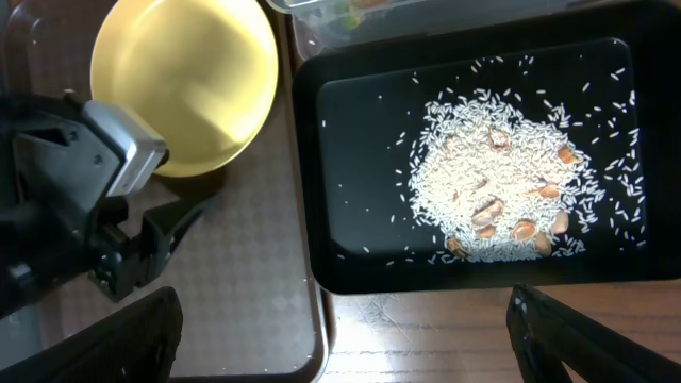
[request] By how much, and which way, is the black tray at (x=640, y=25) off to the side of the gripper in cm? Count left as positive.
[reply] -21.2
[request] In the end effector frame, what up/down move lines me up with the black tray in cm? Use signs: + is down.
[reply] -7.7
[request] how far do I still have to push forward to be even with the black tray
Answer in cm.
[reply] 19.8
